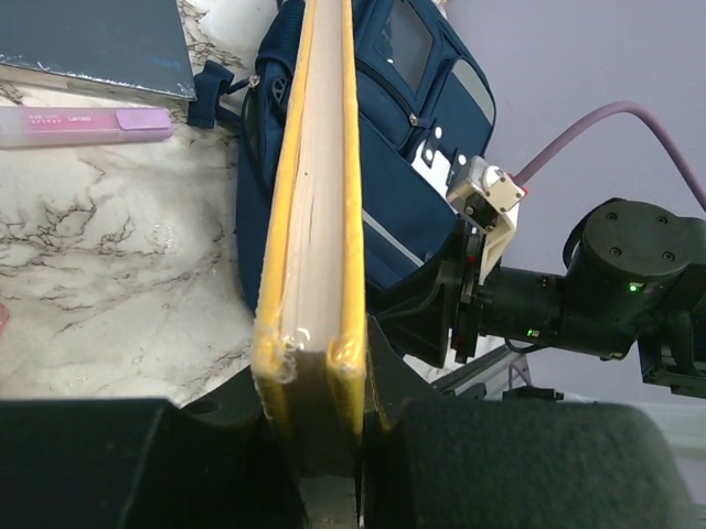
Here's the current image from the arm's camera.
> Of the spot at 35,132 and the spot at 220,277, which sits deeper in the scene?
1: the spot at 35,132
2: the spot at 220,277
2
> Give the 3D distance separating the spot at 528,281 and the spot at 318,61.
1: 1.244 metres
2: 0.263 metres
3: 0.572 metres
2
> In terms of distance from the camera, does the spot at 103,44 exceed the spot at 318,61?
1: No
2: Yes
2
> How far into the scene is the spot at 682,385, counting from the camera?
1: 0.911 metres
2: 0.288 metres
3: 1.621 metres
4: 0.512 metres
2
